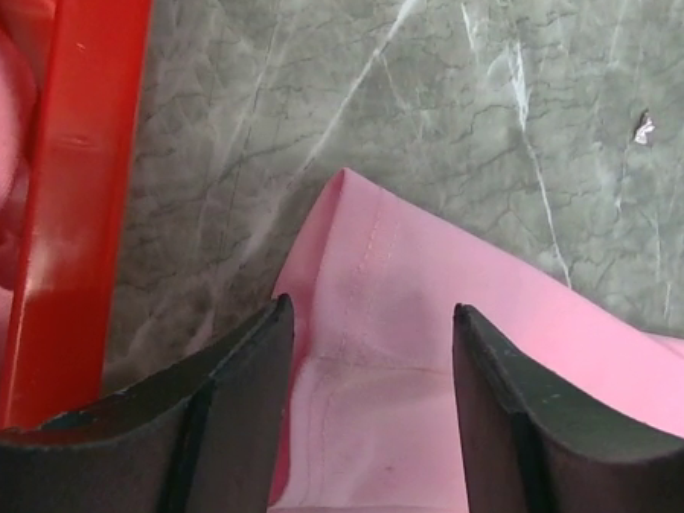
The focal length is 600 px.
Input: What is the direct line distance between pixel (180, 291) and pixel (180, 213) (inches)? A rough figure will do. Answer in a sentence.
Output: They're about 1 inch apart.
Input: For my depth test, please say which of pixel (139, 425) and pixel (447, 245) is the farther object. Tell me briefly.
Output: pixel (447, 245)
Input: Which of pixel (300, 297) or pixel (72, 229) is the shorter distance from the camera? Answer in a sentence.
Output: The closer one is pixel (72, 229).
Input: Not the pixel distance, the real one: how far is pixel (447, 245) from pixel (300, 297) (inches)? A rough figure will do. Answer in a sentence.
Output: That's roughly 2 inches.
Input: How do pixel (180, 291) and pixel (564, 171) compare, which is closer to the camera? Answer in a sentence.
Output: Pretty sure it's pixel (180, 291).
